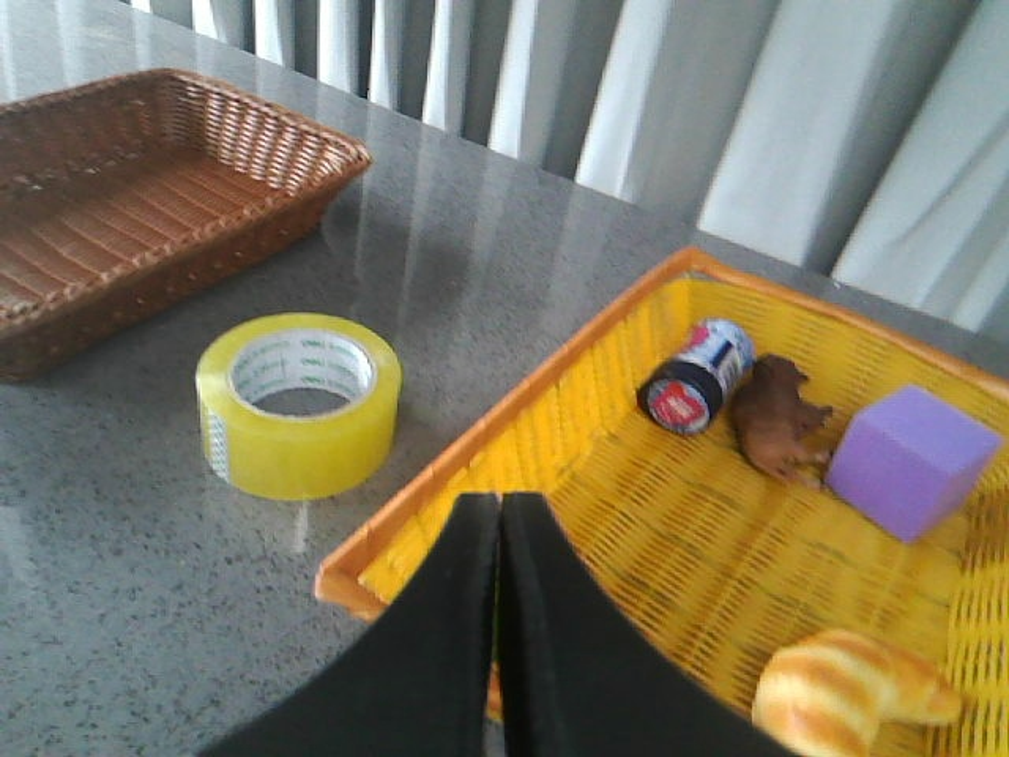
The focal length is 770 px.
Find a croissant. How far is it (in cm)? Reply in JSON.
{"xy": [828, 689], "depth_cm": 33.7}
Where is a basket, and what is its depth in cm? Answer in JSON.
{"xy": [152, 182], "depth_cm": 65.1}
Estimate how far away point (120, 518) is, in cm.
40.9
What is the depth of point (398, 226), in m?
0.672
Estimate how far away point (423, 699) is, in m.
0.064
